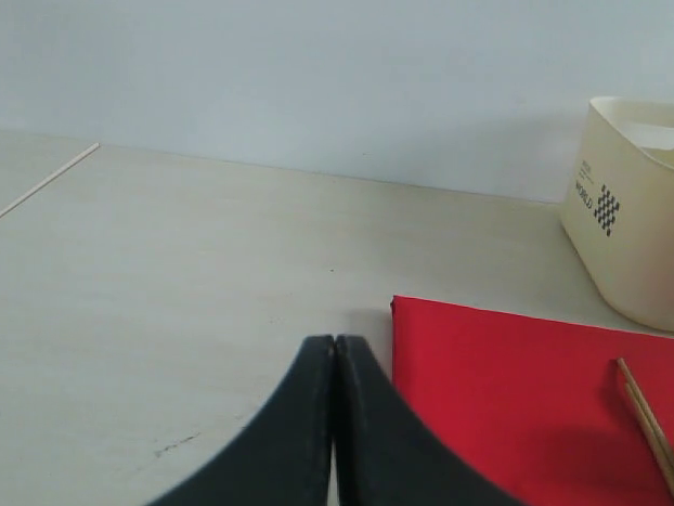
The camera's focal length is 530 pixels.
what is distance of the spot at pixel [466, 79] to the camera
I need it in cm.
48.9 cm

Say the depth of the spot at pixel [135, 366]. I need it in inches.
12.5 in

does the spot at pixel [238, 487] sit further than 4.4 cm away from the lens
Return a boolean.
true

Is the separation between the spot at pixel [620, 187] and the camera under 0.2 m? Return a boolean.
false

